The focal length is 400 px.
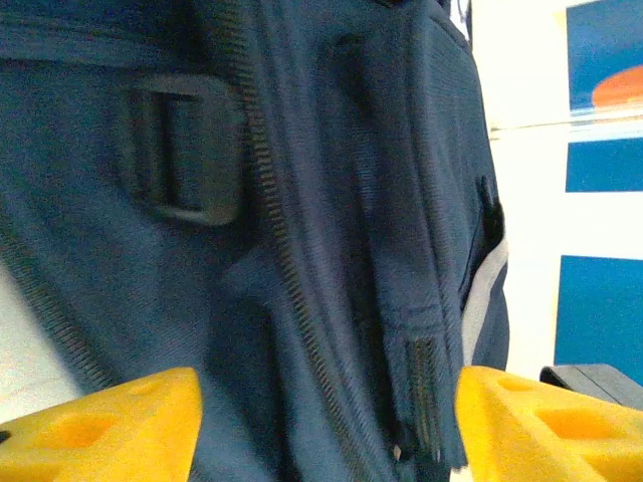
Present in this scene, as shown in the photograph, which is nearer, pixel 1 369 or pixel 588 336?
pixel 1 369

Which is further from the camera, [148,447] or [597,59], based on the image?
[597,59]

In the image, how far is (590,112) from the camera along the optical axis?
0.67 meters

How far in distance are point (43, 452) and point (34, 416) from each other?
0.045 ft

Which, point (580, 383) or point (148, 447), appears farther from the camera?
point (580, 383)

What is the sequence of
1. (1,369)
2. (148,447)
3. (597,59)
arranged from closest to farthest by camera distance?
(148,447) < (1,369) < (597,59)

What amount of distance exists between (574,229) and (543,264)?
0.08 meters

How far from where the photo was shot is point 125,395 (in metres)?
0.08

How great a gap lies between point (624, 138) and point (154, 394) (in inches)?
32.58

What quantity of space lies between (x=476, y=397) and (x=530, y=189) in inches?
29.27

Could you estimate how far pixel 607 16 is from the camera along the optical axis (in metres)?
0.48

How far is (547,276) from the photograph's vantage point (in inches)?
26.60

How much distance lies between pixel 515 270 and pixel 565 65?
33.6 cm

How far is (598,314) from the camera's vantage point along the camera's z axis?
2.056ft

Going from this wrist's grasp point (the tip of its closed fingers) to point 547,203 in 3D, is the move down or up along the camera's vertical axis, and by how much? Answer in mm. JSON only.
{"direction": "up", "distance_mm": 98}

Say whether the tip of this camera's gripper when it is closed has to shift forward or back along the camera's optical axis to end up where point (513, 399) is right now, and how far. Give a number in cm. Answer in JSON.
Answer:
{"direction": "back", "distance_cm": 2.1}

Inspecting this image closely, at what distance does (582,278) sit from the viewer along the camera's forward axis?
2.130 feet

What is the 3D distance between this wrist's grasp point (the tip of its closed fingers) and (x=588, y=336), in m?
0.69

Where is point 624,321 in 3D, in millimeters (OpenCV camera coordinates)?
(470, 129, 608)

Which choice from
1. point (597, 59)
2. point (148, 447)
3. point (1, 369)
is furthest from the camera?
point (597, 59)

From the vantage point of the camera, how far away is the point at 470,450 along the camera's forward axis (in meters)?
0.08

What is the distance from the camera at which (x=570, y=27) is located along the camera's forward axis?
0.50 metres

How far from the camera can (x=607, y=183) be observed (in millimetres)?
663

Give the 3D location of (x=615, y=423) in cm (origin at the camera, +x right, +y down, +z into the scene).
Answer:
(4.8, 3.0, 6.4)

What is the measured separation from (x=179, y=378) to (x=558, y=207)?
2.493ft

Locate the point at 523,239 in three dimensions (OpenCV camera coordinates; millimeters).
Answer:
(363, 1, 707)

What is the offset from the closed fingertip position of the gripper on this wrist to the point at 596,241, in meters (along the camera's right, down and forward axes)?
(0.455, -0.030, 0.558)
